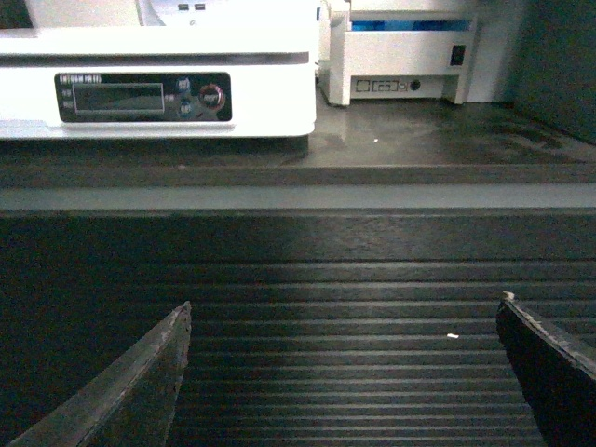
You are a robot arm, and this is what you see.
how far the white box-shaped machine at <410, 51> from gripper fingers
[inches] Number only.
16.6
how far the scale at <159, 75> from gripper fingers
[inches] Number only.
9.9
